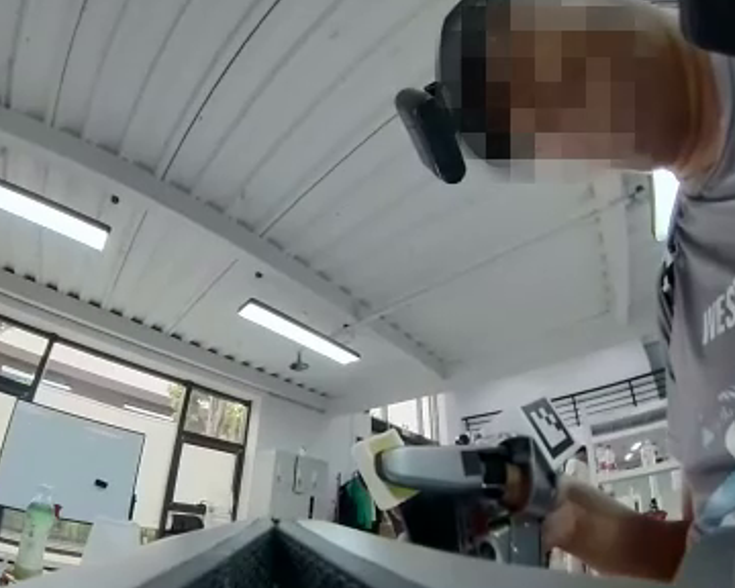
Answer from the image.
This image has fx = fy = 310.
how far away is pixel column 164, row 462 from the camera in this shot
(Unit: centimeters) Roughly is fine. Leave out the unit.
251

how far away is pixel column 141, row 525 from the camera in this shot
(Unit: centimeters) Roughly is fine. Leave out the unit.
197

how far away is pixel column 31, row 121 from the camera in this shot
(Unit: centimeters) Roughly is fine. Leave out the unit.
99

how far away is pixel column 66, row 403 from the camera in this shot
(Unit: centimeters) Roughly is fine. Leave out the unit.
197

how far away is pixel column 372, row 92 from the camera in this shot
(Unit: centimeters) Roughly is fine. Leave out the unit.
143

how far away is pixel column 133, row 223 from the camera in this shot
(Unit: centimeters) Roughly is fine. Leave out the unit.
174

